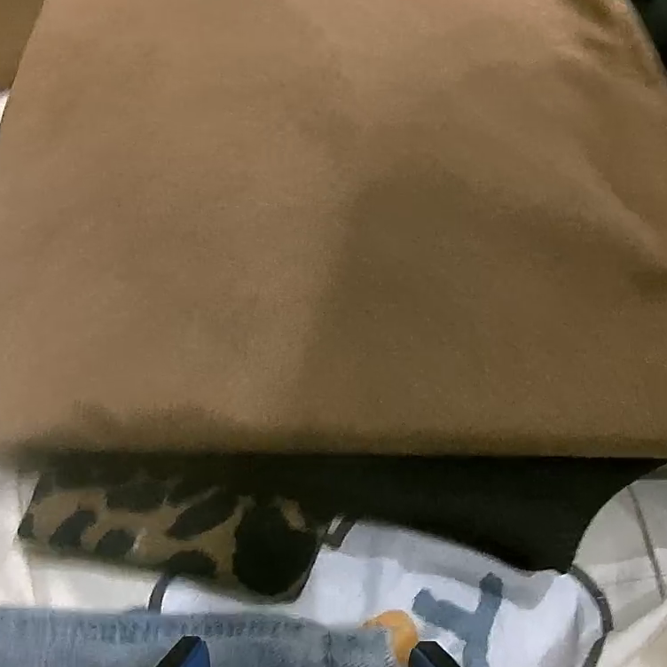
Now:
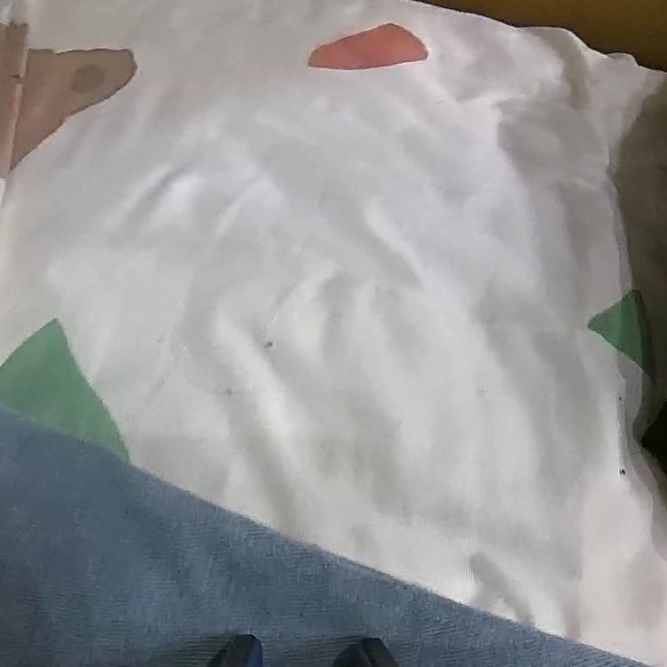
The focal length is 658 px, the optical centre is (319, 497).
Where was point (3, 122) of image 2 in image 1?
out of view
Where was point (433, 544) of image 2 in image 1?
out of view
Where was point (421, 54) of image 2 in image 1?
out of view
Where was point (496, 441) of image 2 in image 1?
out of view
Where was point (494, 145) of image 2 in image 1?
out of view
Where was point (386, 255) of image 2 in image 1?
out of view
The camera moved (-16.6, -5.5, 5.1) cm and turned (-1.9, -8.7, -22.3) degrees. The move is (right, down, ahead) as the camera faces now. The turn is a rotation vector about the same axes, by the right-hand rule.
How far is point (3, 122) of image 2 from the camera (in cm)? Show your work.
Match in image 1: out of view, so can't triangulate
Estimated depth ≈ 28.0 cm
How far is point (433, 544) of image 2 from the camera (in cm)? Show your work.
Match in image 1: out of view, so can't triangulate
Estimated depth ≈ 17.5 cm
